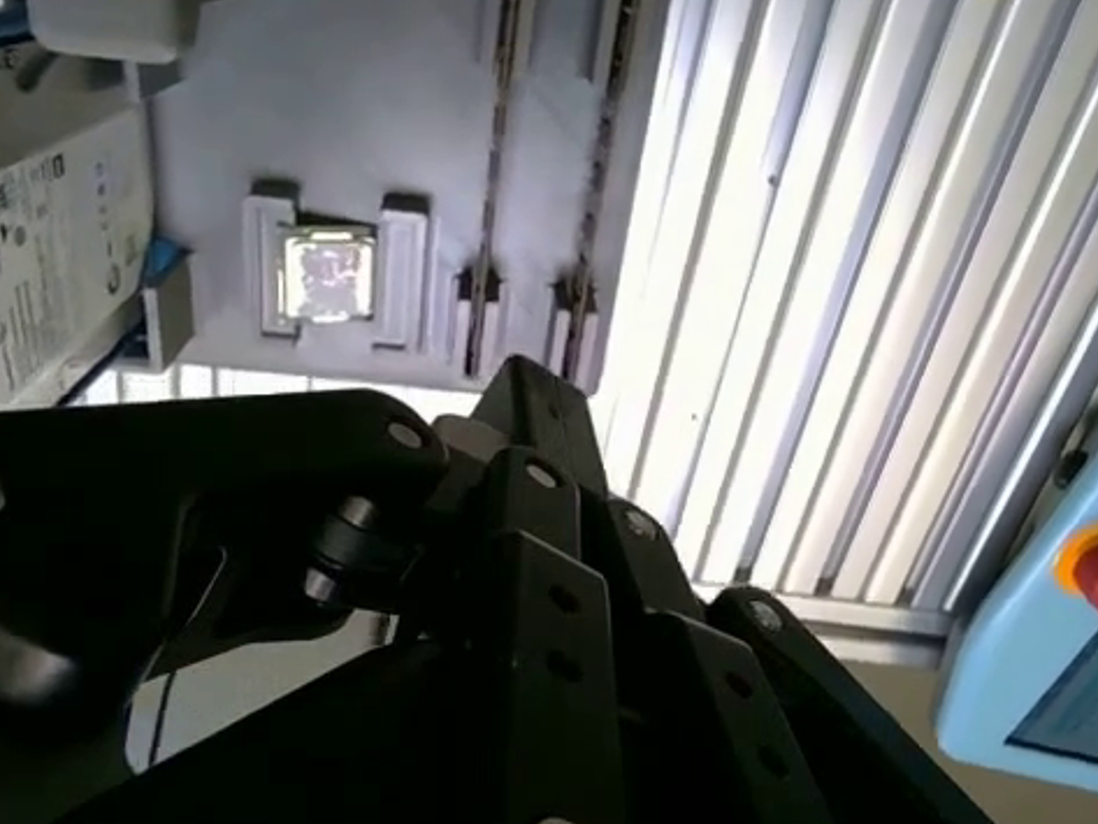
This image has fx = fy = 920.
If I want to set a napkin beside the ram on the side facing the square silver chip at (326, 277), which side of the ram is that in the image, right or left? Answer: Left
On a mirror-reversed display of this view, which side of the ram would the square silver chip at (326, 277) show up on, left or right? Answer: Right
